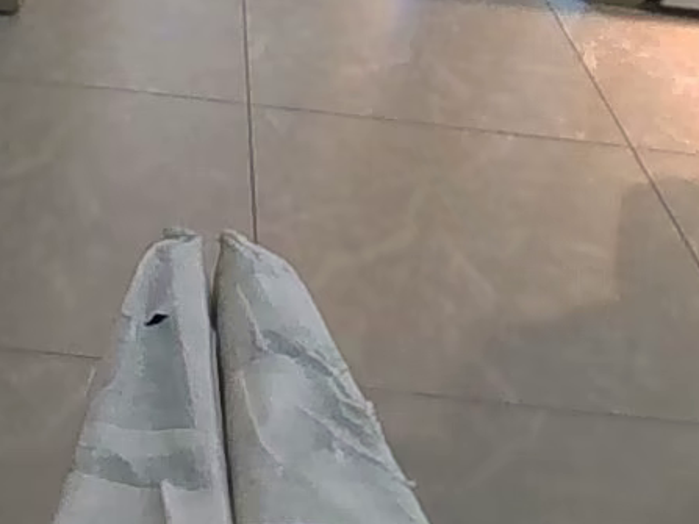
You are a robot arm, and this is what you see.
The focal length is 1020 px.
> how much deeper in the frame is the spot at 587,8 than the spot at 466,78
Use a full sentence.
In this image, the spot at 587,8 is behind the spot at 466,78 by roughly 0.34 meters.
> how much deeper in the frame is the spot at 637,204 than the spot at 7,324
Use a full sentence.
In this image, the spot at 637,204 is behind the spot at 7,324 by roughly 0.52 meters.
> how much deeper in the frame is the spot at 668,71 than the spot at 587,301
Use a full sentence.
In this image, the spot at 668,71 is behind the spot at 587,301 by roughly 0.62 meters.
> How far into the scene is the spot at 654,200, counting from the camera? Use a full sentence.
The estimated depth of the spot at 654,200 from the camera is 1.65 meters.
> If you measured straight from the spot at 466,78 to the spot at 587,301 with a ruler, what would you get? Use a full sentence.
The 3D distance between the spot at 466,78 and the spot at 587,301 comes to 0.58 meters.
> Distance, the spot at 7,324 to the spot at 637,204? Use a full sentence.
The 3D distance between the spot at 7,324 and the spot at 637,204 comes to 0.96 meters.
